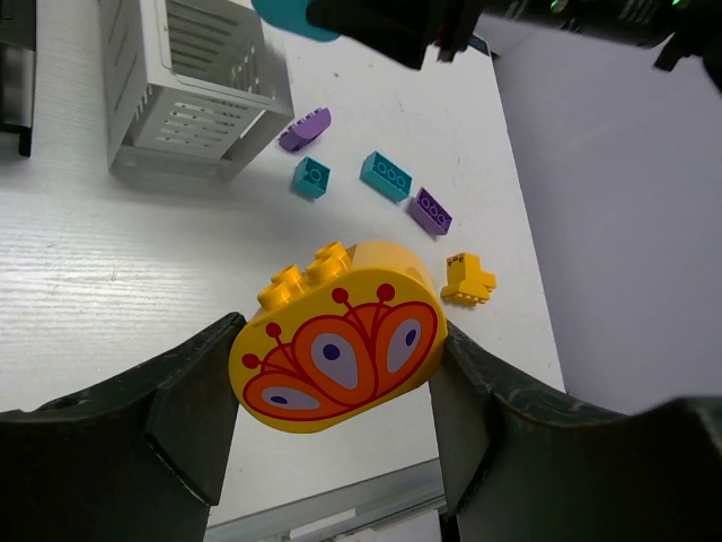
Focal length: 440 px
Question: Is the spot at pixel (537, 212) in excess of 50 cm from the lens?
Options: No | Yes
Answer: Yes

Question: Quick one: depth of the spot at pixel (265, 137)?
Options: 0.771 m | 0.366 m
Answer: 0.366 m

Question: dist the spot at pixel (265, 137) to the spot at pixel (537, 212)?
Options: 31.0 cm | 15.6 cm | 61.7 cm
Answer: 61.7 cm

